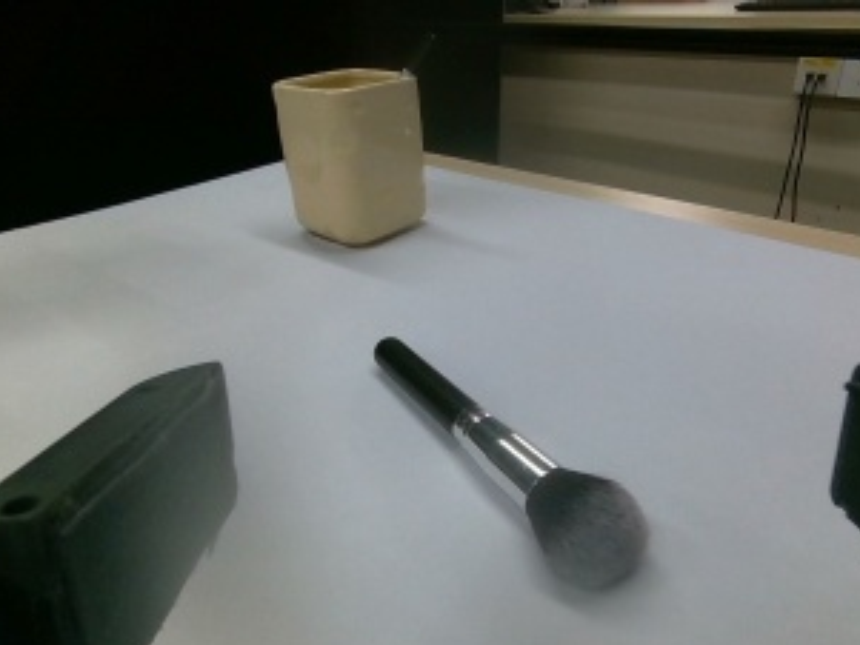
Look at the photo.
Which is further into the scene, the shiny silver ferrule or the makeup brush located at <584, 512>?
shiny silver ferrule
What's the z-distance of the cup from the camera? Use centimeters. Number only.
39.6
width check, the cup vs 15 cm: is it wider
no
Kindly provide the distance between the shiny silver ferrule located at <512, 463> and the makeup brush located at <584, 512>. Use centimeters. Number only.
4.0
